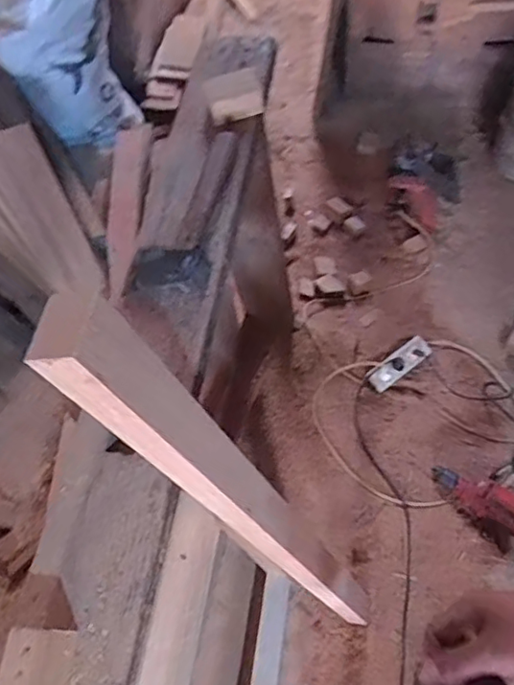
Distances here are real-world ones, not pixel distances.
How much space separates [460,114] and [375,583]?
1613 mm

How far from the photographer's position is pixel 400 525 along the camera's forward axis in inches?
53.27

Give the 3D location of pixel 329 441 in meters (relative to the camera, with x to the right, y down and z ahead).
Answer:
(0.180, 0.246, 1.446)

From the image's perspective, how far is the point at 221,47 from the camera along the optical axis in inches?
39.52

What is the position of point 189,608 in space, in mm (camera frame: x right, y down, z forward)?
(-70, 277, 605)

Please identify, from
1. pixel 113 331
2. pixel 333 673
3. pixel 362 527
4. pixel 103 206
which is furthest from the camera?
pixel 103 206

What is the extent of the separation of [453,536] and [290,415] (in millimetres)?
463

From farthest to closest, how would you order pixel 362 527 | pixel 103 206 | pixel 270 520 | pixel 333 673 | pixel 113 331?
pixel 103 206
pixel 362 527
pixel 333 673
pixel 270 520
pixel 113 331

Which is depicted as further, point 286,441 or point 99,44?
point 99,44

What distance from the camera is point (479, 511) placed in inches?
51.20

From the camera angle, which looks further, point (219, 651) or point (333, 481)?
point (333, 481)

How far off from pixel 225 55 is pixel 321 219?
0.891m

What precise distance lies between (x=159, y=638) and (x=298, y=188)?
1.570m

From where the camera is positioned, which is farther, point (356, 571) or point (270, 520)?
point (356, 571)

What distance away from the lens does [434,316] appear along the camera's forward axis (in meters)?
1.677

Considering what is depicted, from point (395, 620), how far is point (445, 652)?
837 mm

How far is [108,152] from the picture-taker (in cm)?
160.1

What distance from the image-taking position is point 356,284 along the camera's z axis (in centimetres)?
167.3

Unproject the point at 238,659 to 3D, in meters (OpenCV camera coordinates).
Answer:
(-0.039, 0.657, 1.207)

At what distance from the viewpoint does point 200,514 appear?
0.643 meters

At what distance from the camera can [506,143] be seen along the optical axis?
1.706 meters

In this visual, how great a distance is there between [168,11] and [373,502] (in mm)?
1886

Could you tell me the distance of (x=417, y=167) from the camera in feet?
5.812
